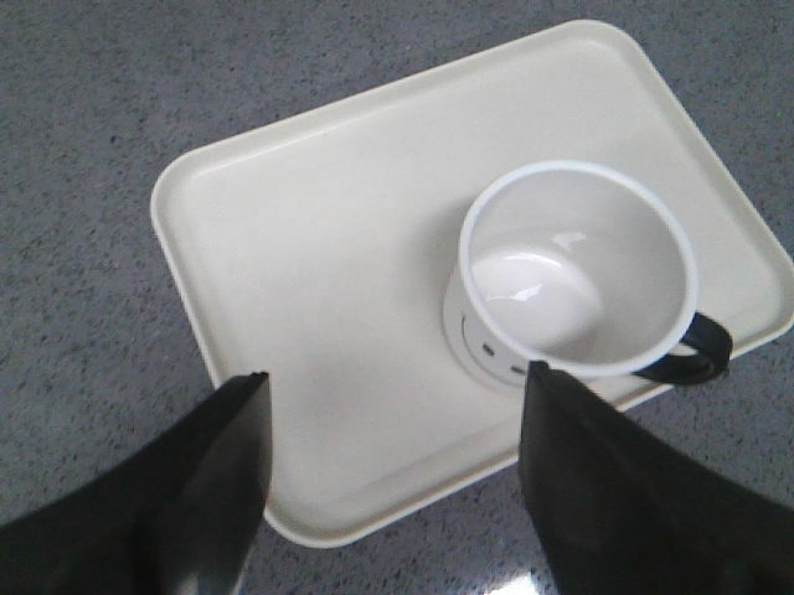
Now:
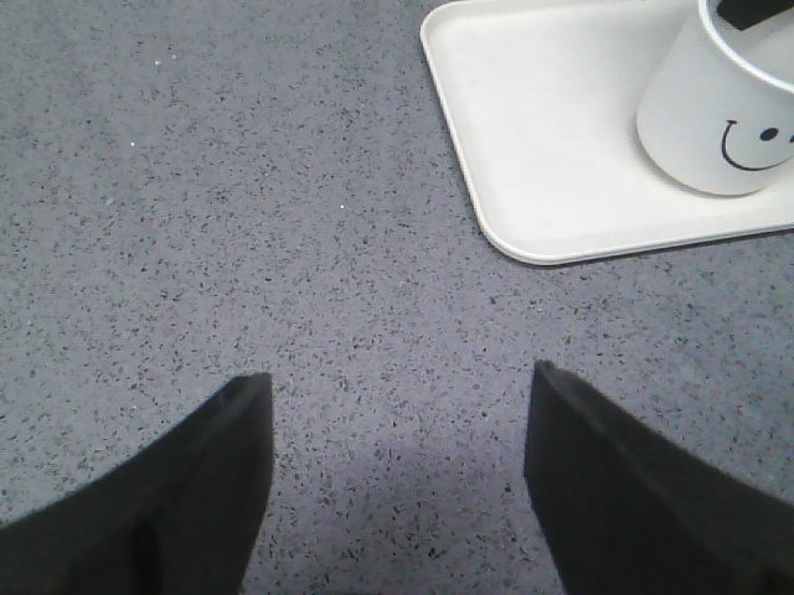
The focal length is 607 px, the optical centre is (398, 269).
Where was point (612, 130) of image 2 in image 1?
[401, 314]
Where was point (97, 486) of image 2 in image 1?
on the gripper
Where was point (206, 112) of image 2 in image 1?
out of view
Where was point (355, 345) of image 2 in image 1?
out of view
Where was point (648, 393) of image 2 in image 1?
out of view
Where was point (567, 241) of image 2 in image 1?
[362, 497]
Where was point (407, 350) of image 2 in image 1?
out of view
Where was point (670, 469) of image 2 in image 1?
on the gripper
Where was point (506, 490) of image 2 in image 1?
out of view
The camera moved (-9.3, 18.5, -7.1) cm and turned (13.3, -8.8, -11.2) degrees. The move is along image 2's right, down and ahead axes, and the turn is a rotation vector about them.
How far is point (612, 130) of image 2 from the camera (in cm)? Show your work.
Same point in image 1: (401, 314)
Lens distortion: small
Corrected for the turn = (401, 314) rotated by (-13.3, 8.8, 11.2) degrees = (473, 471)
Parallax in y = 471 − 130 = 341 px
Pixels from centre = 471 − 269 = 202 px
Depth = (focal length × move down − pixels from centre × move ahead) ÷ parallax = (607 × 18.5 − 202 × (-7.1)) ÷ 341 = (11229.5 − (-1434.2)) ÷ 341 = 12663.7 ÷ 341 = 37.1 cm
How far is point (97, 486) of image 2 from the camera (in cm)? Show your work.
Same point in image 1: it moves with the camera, so can't triangulate
Estimated depth ≈ 7.6 cm
